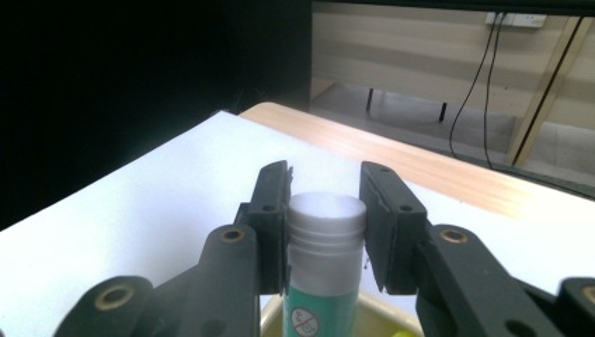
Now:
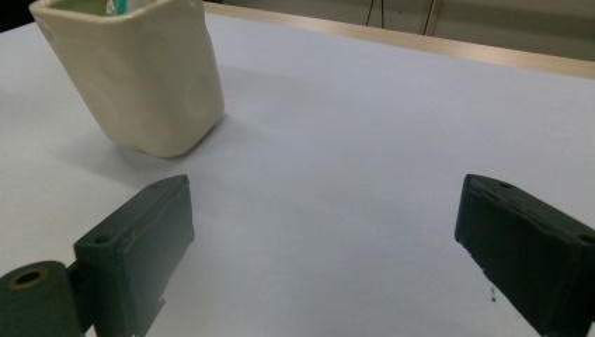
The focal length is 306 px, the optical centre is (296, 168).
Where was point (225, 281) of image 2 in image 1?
out of view
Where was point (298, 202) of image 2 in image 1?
out of view
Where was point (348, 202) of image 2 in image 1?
out of view
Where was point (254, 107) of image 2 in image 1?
out of view
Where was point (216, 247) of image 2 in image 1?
out of view
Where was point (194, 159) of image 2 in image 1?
out of view
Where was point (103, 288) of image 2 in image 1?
on the gripper
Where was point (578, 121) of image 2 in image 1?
out of view
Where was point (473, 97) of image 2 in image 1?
out of view
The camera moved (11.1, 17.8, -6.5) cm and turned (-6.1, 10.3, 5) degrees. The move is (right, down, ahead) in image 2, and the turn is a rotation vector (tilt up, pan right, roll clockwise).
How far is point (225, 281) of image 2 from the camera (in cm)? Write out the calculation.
Same point in image 1: out of view, so can't triangulate
Depth by eye ~ 16.6 cm
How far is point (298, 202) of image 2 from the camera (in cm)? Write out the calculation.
Same point in image 1: out of view, so can't triangulate
Depth by eye ~ 20.3 cm
